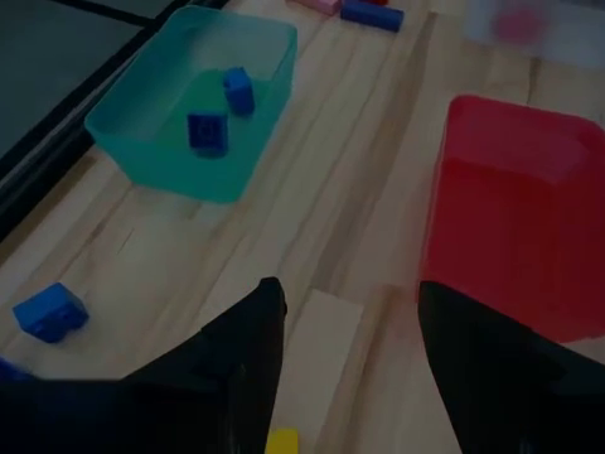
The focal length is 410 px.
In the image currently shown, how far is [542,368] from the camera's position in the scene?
0.198ft

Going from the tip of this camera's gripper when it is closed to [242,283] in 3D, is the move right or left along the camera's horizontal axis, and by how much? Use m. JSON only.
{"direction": "left", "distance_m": 0.061}

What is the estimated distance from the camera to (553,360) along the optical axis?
6.3 centimetres

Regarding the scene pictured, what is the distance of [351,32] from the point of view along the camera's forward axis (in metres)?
0.498

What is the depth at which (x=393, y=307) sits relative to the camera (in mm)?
308

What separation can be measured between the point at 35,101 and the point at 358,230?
1.837m

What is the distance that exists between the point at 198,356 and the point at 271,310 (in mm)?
22

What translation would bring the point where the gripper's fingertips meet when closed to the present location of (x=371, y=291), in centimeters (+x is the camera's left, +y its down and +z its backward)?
(-3.9, 3.0, -20.6)

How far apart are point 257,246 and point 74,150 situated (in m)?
0.200

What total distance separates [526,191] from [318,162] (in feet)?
0.635

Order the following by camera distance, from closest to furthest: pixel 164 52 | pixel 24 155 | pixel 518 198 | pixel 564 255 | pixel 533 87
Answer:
pixel 564 255 < pixel 518 198 < pixel 164 52 < pixel 533 87 < pixel 24 155

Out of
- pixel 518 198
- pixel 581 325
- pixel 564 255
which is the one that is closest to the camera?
pixel 581 325

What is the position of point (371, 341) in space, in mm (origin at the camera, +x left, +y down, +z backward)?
(-50, 83, -294)

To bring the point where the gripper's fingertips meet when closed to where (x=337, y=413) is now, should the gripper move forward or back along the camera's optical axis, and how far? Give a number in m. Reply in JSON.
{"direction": "forward", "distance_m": 0.160}

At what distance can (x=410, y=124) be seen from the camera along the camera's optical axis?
0.412 metres

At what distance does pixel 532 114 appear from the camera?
1.080 feet

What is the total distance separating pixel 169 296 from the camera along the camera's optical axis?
1.034 ft

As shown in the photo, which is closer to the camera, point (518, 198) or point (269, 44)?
point (518, 198)

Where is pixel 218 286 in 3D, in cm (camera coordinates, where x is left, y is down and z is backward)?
(6.5, 4.6, -31.9)

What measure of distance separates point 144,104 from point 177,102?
4.1 centimetres

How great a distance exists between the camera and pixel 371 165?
38.3cm

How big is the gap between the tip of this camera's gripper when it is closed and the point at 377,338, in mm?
201

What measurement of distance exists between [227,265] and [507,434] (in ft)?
0.917

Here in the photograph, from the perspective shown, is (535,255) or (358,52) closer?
(535,255)

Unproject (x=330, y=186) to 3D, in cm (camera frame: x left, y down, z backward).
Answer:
(-2.6, -3.7, -37.1)

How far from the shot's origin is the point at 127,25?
1974 mm

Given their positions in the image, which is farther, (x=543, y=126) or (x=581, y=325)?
(x=543, y=126)
